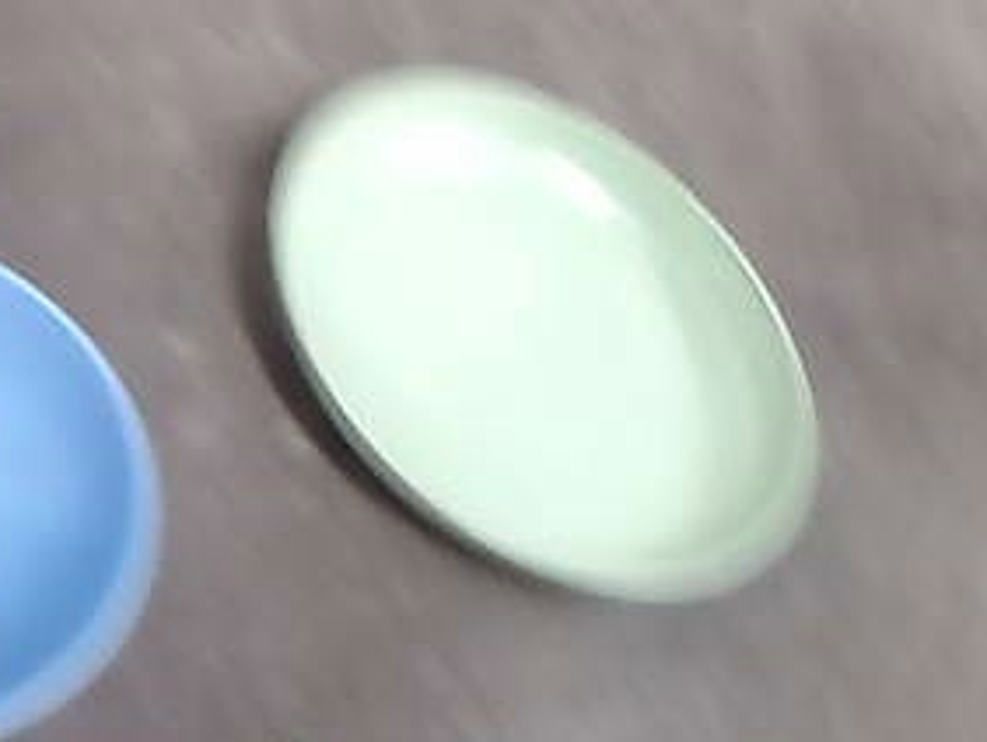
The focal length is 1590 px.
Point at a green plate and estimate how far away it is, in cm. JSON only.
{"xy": [533, 330], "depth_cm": 53.7}
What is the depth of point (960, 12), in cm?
80.1
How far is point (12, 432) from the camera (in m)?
0.400
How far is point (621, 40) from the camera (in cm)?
66.0
